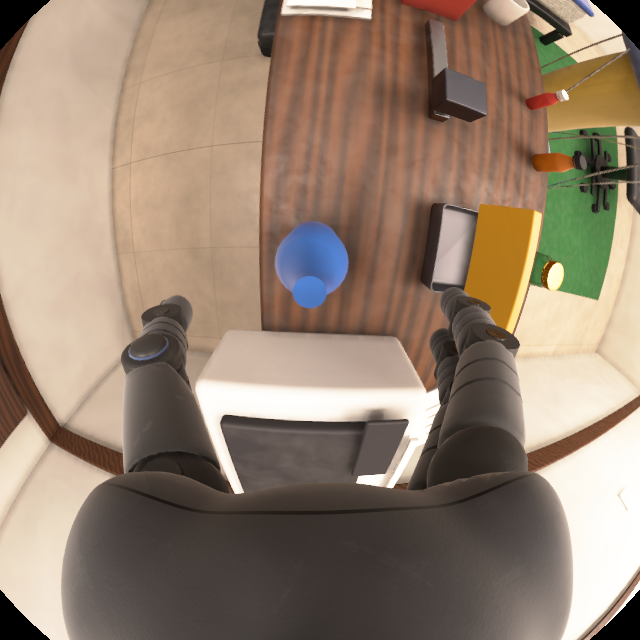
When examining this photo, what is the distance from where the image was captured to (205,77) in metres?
0.718

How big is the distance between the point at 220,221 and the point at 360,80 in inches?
37.25

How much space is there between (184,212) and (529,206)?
131.3 cm

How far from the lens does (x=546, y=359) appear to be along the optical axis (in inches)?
55.75

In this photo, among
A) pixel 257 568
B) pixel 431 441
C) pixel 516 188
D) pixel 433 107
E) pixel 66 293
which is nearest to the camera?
pixel 257 568

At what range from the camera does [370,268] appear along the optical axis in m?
0.426

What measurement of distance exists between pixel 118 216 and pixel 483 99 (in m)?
1.577

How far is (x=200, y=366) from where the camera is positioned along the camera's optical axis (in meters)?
1.235

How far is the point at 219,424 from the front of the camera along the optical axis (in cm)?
34.1

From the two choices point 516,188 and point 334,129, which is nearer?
point 334,129

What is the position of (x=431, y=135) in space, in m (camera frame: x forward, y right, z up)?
(0.320, 0.190, 0.315)

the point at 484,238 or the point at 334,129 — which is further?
the point at 334,129

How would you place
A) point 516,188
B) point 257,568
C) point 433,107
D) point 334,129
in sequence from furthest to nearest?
point 516,188 > point 334,129 > point 433,107 > point 257,568

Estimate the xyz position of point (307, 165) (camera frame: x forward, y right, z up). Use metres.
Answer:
(0.349, -0.020, 0.246)

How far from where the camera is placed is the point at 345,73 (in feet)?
0.896

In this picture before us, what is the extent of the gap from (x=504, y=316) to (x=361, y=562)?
0.914 ft

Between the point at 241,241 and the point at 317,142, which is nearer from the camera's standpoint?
the point at 317,142

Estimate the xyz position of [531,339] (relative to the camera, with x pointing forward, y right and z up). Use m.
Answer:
(1.385, 1.545, -0.142)

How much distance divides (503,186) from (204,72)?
136.0 centimetres

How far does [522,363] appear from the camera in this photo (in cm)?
137.7

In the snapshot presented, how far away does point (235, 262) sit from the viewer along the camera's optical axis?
1147mm

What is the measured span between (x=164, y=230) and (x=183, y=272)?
0.246 meters

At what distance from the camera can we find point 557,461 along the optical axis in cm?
64.1
